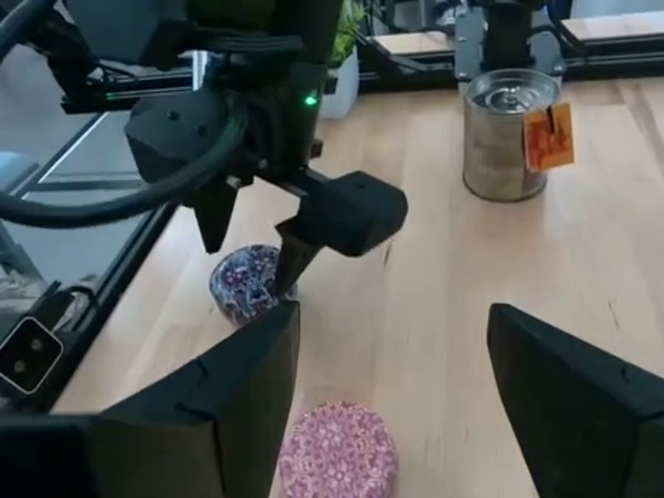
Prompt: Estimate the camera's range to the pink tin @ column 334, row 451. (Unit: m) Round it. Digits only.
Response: 0.24

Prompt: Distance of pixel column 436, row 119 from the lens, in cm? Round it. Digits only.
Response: 52

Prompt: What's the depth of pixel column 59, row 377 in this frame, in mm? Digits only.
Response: 351

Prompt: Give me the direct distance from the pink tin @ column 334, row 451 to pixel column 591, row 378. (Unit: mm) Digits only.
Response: 198

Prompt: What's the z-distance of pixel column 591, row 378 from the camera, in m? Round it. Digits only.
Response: 0.07

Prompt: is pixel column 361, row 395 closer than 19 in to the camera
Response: Yes.

